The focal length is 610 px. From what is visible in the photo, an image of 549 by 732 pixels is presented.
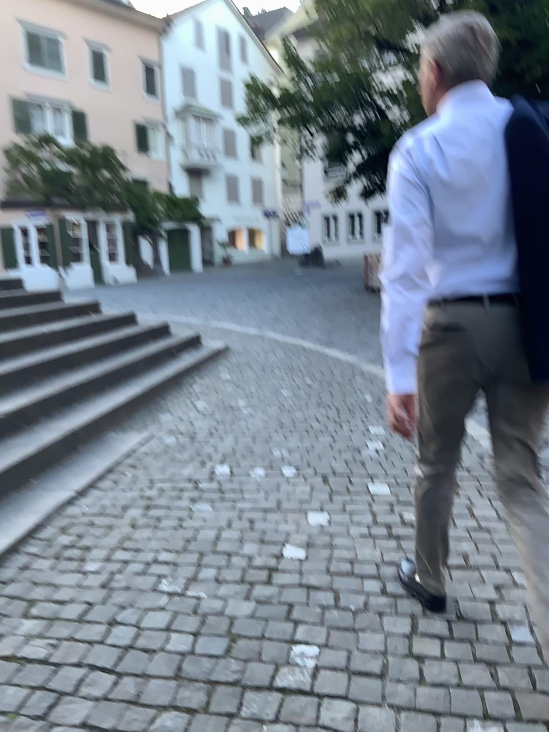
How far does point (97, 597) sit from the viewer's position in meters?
2.20

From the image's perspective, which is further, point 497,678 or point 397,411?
point 497,678

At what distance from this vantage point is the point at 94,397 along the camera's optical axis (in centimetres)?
446

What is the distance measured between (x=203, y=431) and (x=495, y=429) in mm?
2628

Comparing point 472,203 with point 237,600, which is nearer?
point 472,203

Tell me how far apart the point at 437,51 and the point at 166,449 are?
2786 millimetres

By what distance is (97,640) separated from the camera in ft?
6.45

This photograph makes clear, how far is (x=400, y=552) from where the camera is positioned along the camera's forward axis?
251 centimetres

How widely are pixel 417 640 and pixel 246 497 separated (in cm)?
128

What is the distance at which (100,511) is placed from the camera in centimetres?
291

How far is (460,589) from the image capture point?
2.22m

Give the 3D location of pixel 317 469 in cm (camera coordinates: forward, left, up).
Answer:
(341, -25, -62)

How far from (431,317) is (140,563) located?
1.55 meters

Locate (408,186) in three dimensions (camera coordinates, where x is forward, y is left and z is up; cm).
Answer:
(157, -35, 44)

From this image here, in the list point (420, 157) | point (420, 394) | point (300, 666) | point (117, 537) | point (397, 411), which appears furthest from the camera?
point (117, 537)

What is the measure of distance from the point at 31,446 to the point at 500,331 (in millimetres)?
2748

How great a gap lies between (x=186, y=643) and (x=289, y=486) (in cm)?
131

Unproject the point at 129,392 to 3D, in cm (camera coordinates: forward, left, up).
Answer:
(469, 111, -26)

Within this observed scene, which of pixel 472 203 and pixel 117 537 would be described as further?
pixel 117 537

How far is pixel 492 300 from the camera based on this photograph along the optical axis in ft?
5.23

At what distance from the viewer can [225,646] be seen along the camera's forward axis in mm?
1927

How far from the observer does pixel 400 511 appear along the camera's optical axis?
2.87 metres

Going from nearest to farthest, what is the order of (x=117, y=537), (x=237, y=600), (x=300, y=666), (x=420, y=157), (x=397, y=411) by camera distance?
(x=397, y=411)
(x=420, y=157)
(x=300, y=666)
(x=237, y=600)
(x=117, y=537)
